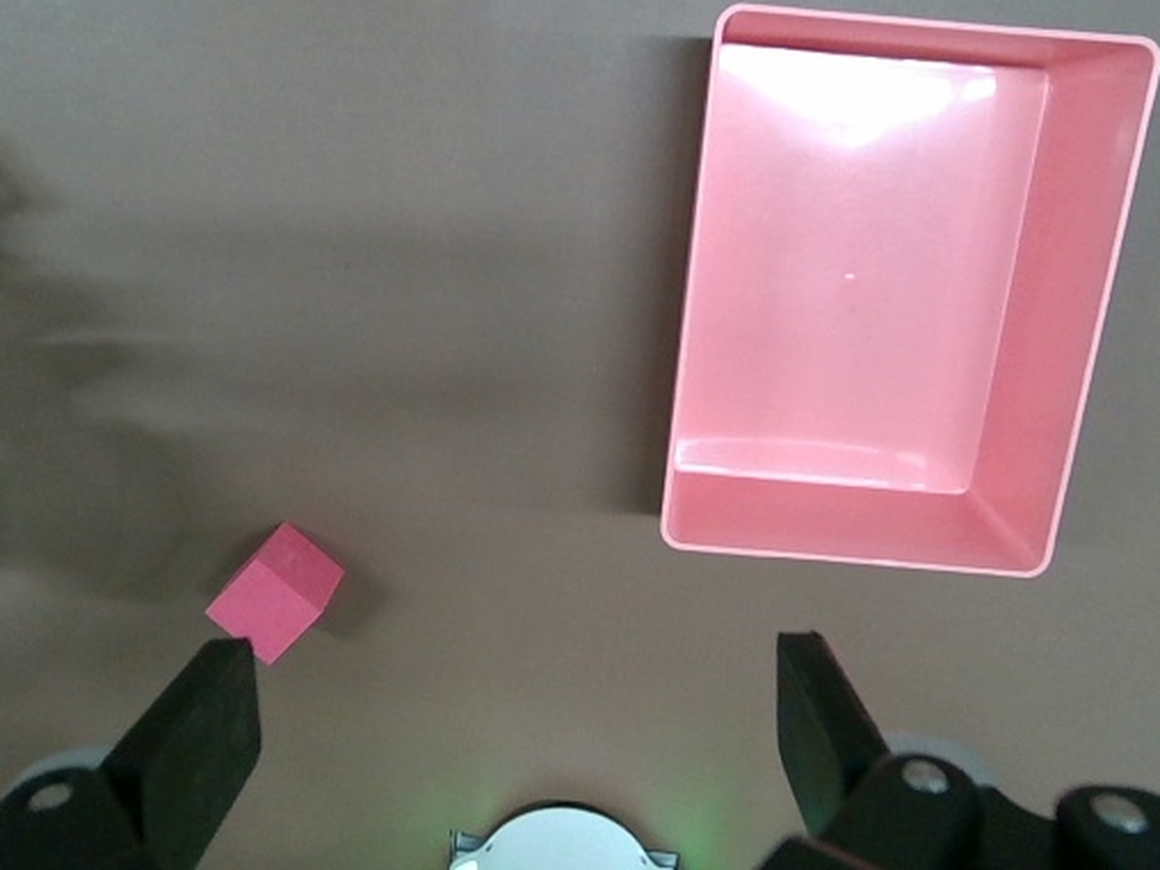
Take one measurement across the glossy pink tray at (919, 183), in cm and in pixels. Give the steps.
True size: about 24.9 cm
Opposite edges: (691, 269), (1102, 314)
Apparent size = sqrt((1102 - 691)^2 + (314 - 269)^2) = 413 px
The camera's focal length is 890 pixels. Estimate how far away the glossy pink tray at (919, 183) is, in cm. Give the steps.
Depth = focal length * true size / apparent size = 890 * 24.9 / 413 = 53.7 cm
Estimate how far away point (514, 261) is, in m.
0.61
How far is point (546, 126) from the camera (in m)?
0.59
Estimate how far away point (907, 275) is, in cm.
60.1
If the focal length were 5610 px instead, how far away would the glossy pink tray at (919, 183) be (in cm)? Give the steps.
Depth = focal length * true size / apparent size = 5610 * 24.9 / 413 = 338.2 cm
